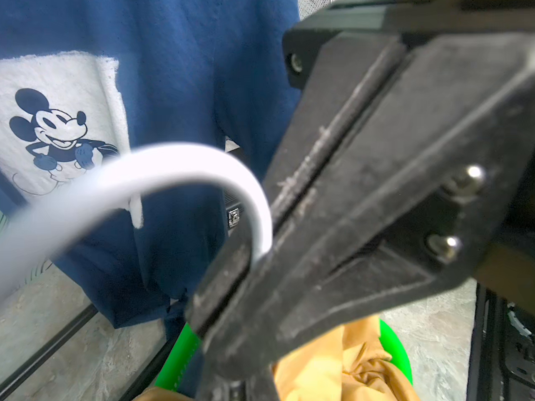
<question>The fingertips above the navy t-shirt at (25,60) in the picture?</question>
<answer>No.</answer>
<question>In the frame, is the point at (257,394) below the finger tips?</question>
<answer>Yes.</answer>
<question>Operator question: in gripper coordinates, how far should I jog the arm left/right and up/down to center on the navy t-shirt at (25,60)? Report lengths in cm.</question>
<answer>Move the gripper 18.0 cm left and 7.7 cm up.</answer>
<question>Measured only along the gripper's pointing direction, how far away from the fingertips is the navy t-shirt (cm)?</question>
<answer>Approx. 20.6 cm.</answer>
